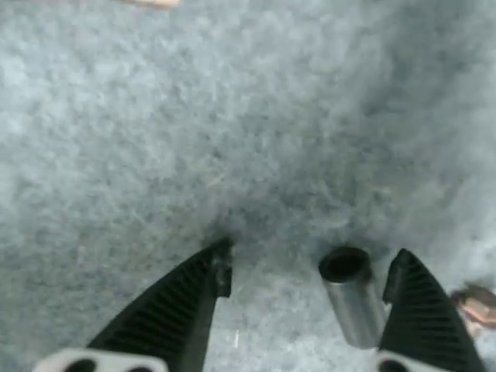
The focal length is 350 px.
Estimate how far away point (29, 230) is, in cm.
9.8
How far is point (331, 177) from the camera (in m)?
0.12
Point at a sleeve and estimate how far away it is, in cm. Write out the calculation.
Location: (350, 297)
Edge pixels: (332, 306), (375, 289)
Size in the image = √((375 - 332)² + (306 - 289)²) = 46 px
Physical size ≈ 1.6 cm
Distance = focal length × physical size / size in the image = 350 × 1.6 / 46 = 12.2 cm
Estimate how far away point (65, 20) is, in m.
0.08
